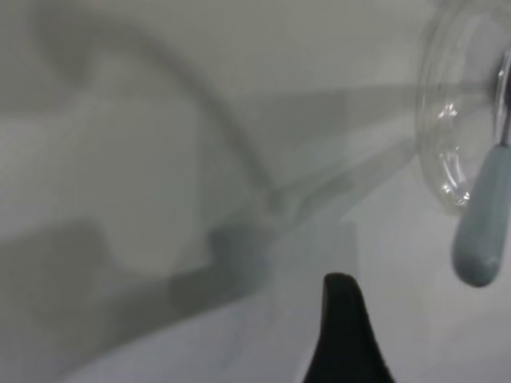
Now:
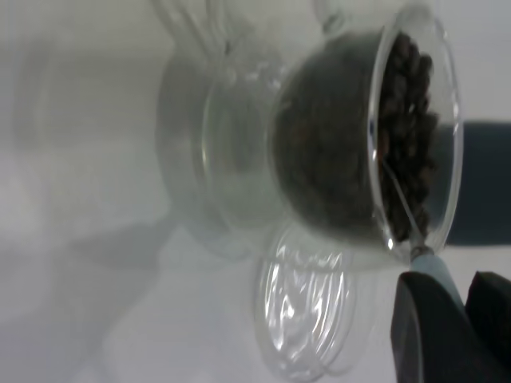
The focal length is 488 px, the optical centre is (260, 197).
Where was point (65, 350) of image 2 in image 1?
[231, 56]
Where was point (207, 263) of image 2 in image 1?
[389, 15]
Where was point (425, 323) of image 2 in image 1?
on the gripper
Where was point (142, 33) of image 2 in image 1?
out of view
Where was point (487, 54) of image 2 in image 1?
out of view
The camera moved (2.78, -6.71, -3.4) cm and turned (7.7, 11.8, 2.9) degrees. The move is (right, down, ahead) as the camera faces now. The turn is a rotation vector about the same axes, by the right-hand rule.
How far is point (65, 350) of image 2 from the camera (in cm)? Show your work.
Match in image 1: (231, 56)
Lens distortion: small
With the camera's turn undone = (231, 56) rotated by (-7.7, -11.8, -2.9) degrees = (124, 126)
Parallax in y = 126 - 350 = -224 px
Pixels from centre = 126 - 197 = -71 px
Depth = (focal length * move down - pixels from centre * move ahead) / parallax = (488 * (-6.71) - (-71) * (-3.4)) / (-224) = (-3274.48 - 241.4) / (-224) = -3515.88 / (-224) = 15.7 cm
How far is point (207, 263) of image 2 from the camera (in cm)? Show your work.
Match in image 1: (389, 15)
Lens distortion: small
With the camera's turn undone = (389, 15) rotated by (-7.7, -11.8, -2.9) degrees = (276, 88)
Parallax in y = 88 - 263 = -175 px
Pixels from centre = 88 - 197 = -109 px
Depth = (focal length * move down - pixels from centre * move ahead) / parallax = (488 * (-6.71) - (-109) * (-3.4)) / (-175) = (-3274.48 - 370.6) / (-175) = -3645.08 / (-175) = 20.8 cm
